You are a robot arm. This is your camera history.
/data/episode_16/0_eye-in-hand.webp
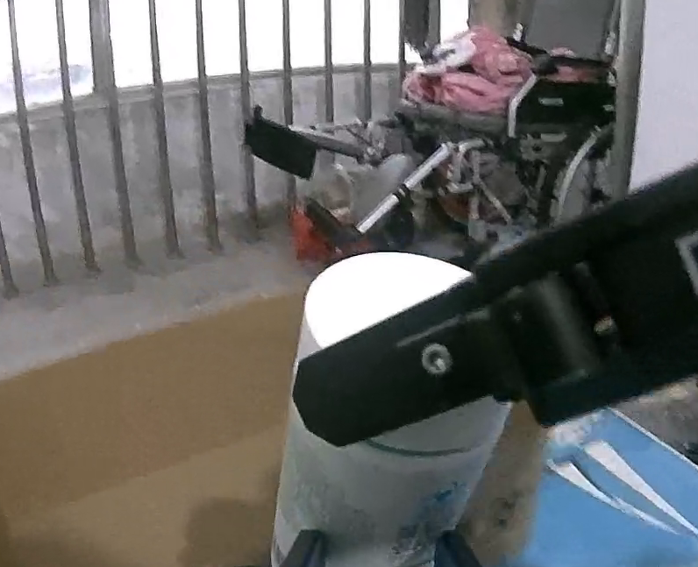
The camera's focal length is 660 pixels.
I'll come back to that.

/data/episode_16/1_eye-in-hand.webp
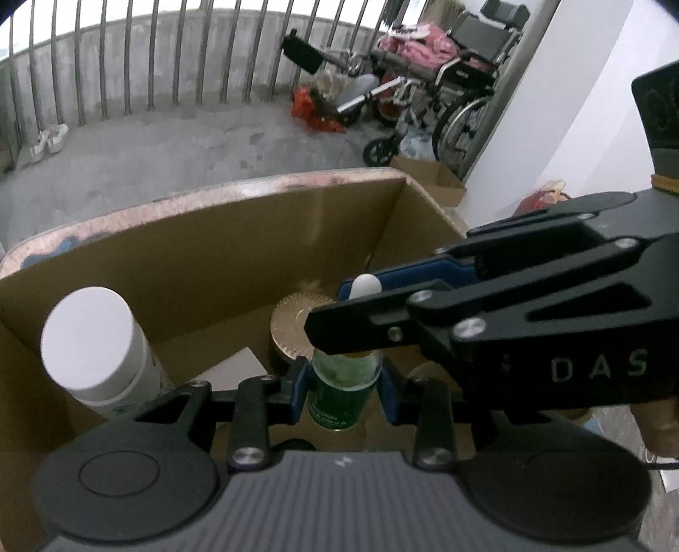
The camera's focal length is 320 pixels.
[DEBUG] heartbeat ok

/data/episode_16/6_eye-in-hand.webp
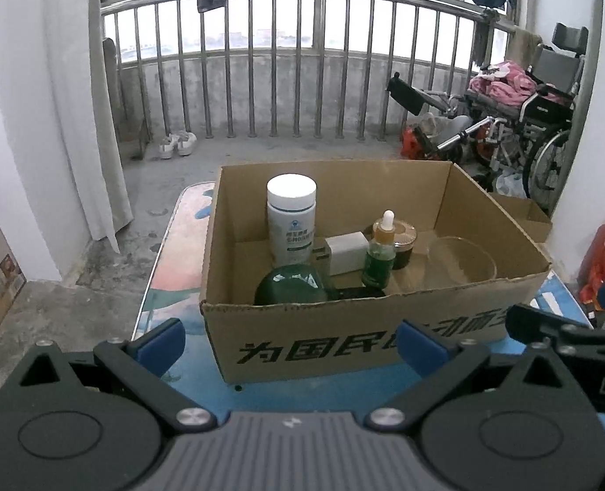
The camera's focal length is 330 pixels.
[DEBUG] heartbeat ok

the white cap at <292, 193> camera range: 34 centimeters
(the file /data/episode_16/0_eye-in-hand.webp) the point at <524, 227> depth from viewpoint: 181 centimeters
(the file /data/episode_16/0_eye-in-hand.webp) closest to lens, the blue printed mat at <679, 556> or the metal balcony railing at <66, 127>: The blue printed mat
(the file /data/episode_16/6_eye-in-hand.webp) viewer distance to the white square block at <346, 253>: 38 centimeters
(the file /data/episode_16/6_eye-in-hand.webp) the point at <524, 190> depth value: 141 centimeters
